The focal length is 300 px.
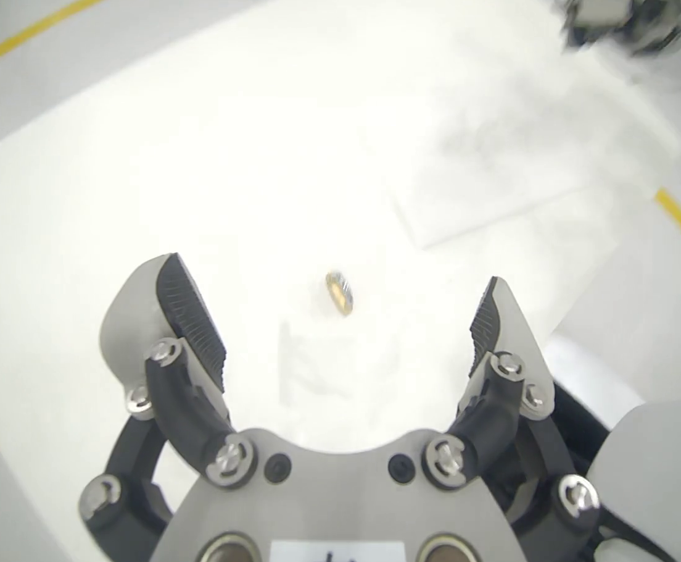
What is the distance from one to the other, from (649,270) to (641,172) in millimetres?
153

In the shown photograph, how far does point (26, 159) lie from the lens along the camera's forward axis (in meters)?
0.311

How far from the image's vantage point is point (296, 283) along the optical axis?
318 mm

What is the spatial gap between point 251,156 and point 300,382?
0.260 meters

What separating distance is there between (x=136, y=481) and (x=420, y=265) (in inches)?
12.15

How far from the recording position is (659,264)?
1.249 feet

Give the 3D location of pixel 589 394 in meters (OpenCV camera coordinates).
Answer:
(0.303, 0.139, 0.345)

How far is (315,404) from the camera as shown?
0.299 m

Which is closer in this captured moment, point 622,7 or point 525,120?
point 622,7

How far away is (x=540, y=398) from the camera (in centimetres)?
8.2

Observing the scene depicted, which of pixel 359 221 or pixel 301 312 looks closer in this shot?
pixel 301 312

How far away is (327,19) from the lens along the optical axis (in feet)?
1.299

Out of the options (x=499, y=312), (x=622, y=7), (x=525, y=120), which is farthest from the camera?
(x=525, y=120)

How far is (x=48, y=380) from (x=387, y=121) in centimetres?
46.6

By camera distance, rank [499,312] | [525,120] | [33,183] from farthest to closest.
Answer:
[525,120], [33,183], [499,312]

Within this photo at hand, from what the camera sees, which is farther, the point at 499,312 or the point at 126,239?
the point at 126,239

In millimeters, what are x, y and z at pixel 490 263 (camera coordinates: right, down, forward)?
(180, -21, 347)

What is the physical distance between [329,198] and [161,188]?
18.9 cm

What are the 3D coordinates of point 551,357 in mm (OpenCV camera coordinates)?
(249, 92, 342)

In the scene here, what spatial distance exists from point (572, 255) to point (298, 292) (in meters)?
0.347

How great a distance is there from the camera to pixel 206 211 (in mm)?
323

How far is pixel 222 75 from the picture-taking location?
0.360m

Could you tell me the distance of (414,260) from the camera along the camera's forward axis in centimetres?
33.7
